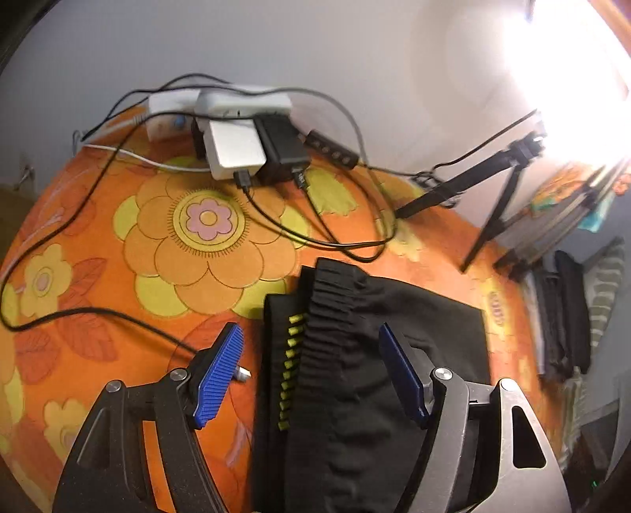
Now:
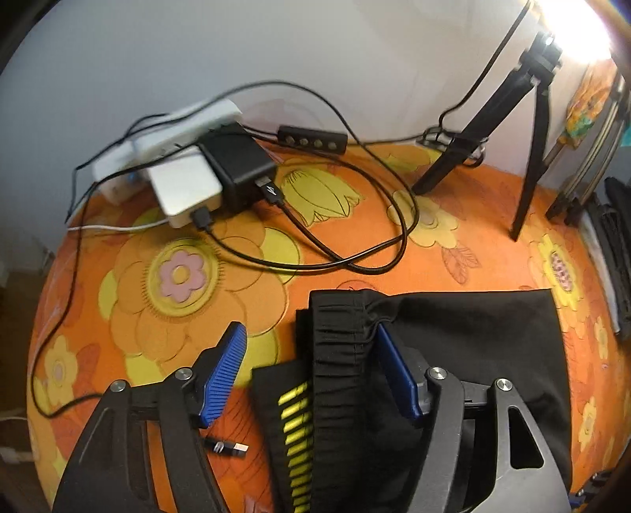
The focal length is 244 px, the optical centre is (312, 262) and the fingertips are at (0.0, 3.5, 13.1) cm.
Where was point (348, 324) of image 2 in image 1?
[341, 282]
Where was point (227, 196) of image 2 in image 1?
[265, 169]
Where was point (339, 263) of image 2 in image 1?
[338, 245]
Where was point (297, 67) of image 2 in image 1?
[344, 91]
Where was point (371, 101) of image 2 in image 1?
[386, 137]
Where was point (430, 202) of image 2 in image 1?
[406, 225]
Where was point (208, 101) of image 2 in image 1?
[271, 89]
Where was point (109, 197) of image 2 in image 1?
[150, 131]
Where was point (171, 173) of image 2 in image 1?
[227, 133]
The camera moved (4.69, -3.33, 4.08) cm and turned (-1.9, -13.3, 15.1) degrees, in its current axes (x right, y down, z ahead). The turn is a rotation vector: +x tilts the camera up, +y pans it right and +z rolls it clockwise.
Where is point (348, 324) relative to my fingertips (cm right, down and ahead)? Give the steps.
Same point in image 1: (341, 282)
Lens distortion: small
With the camera's turn undone = (341, 282) rotated by (1.9, 13.3, -15.1) degrees = (404, 258)
Shift in y = 258 - 324 = -66 px
Pixels from centre = 258 - 262 = -4 px
Depth = (focal length · move down - pixels from centre · move ahead) / shift = (244 · (-3.33) - (-4) · 4.08) / (-66) = (-812.52 - (-16.32)) / (-66) = -796.2 / (-66) = 12.1 cm
Right of the camera = (x - centre x) · depth / focal length = (348 - 312) · 12.1 / 244 = 1.8 cm
Down from the camera = (y - centre y) · depth / focal length = (324 - 262) · 12.1 / 244 = 3.1 cm
Offset = (right, down, depth) - fingertips = (1.8, 3.1, 12.1) - (0.0, 3.5, 13.1) = (1.8, -0.4, -1.0) cm
Would the fingertips close on that exact spot? yes
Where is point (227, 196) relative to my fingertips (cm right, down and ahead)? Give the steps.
Same point in image 1: (265, 169)
Lens distortion: small
With the camera's turn undone = (265, 169) rotated by (1.9, 13.3, -15.1) degrees = (298, 170)
Shift in x = 298 - 227 = 71 px
Pixels from centre = 298 - 312 = -14 px
Depth = (focal length · move right - pixels from centre · move ahead) / shift = (244 · 4.69 - (-14) · 4.08) / 71 = (1144.36 - (-57.12)) / 71 = 1201.48 / 71 = 16.9 cm
Right of the camera ≈ -6.3 cm
Down from the camera ≈ -4.9 cm
Offset = (right, down, depth) - fingertips = (-6.3, -4.9, 16.9) - (0.0, 3.5, 13.1) = (-6.3, -8.4, 3.8) cm
Would the fingertips close on that exact spot? no
